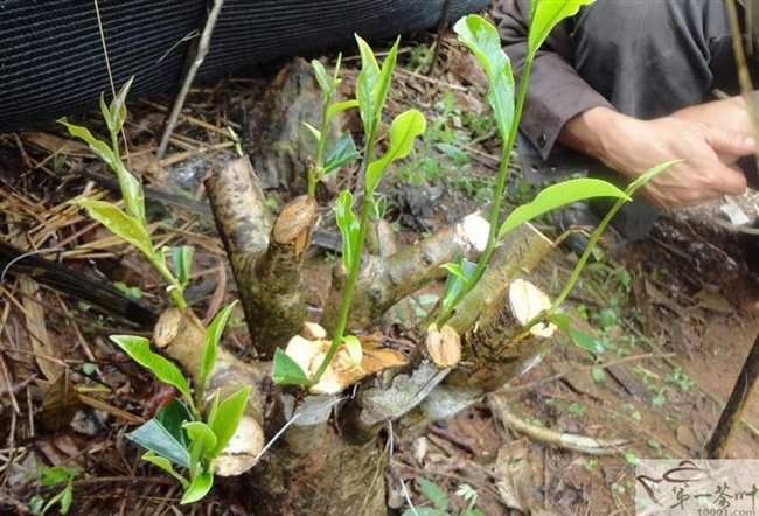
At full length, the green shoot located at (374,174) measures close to 26.2 cm.
